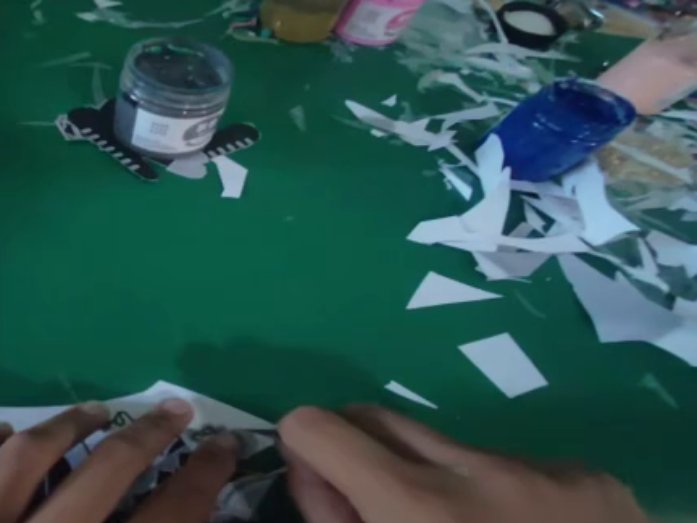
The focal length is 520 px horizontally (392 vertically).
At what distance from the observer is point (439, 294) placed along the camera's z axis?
0.28 m

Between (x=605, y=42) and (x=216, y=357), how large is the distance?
0.50 meters

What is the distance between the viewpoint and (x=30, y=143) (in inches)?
9.18

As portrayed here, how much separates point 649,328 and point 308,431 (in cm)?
21.5

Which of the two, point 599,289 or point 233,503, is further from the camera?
point 599,289

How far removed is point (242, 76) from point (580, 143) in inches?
7.76

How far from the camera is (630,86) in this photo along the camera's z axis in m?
0.47

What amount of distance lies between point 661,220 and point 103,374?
0.35 metres

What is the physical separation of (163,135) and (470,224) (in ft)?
0.56

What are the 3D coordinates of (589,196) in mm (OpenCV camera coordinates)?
(120, -45, 355)

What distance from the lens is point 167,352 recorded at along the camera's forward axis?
0.654 ft

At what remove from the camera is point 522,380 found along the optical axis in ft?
0.89

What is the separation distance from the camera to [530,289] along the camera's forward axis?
0.31 meters

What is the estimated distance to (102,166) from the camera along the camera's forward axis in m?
0.24

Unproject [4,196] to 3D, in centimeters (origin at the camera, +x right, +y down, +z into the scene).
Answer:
(-15.2, -4.1, 20.4)

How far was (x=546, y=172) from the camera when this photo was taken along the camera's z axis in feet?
1.25

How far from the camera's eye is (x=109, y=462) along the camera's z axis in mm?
134

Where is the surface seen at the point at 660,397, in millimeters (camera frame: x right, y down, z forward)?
(131, 84, 298)

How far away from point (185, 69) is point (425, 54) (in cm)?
22.6
